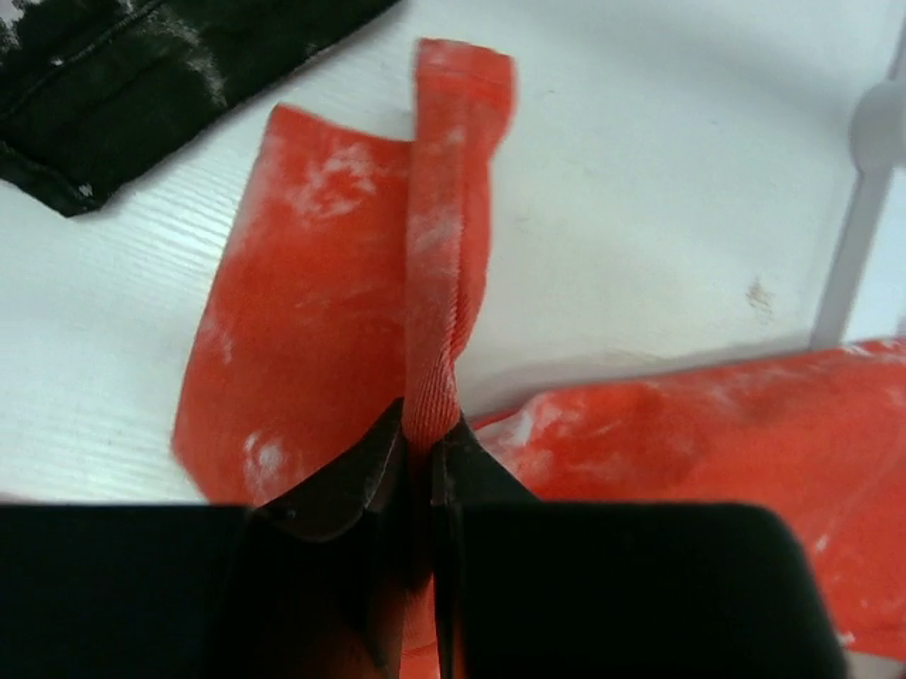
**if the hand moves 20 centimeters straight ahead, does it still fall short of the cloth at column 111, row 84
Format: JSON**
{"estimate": false}

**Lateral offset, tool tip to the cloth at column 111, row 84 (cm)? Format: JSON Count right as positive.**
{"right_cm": -10.8}

